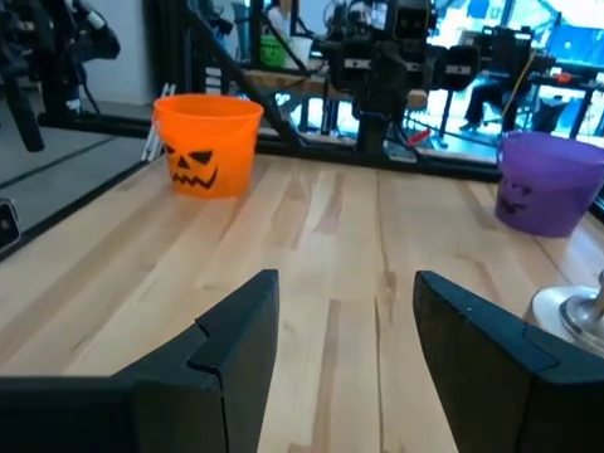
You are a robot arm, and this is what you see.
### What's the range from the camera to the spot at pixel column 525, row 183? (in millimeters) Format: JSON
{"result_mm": 531}

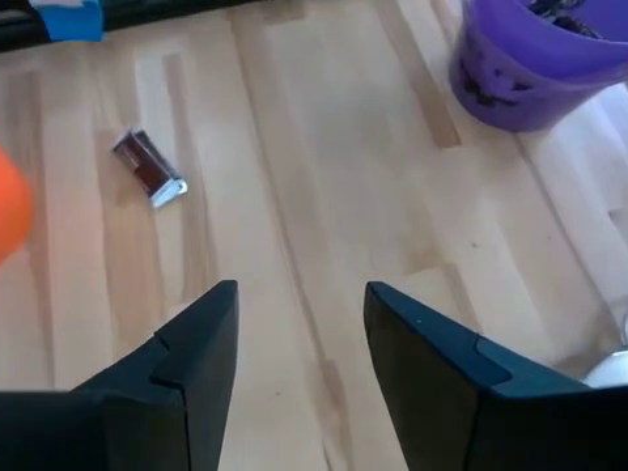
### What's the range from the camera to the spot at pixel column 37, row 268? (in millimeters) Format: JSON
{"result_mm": 312}

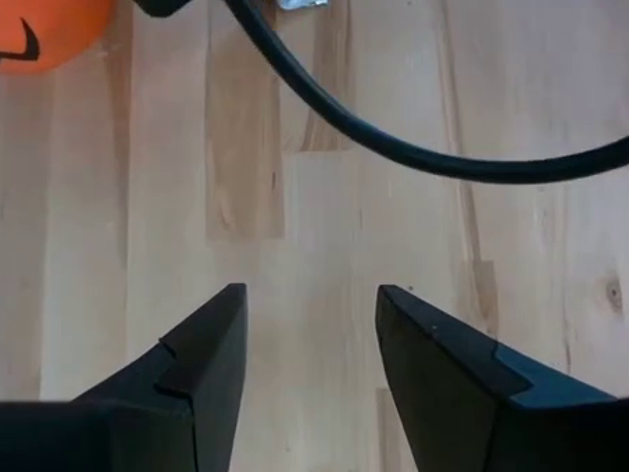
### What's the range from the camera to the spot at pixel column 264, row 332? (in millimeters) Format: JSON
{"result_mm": 238}

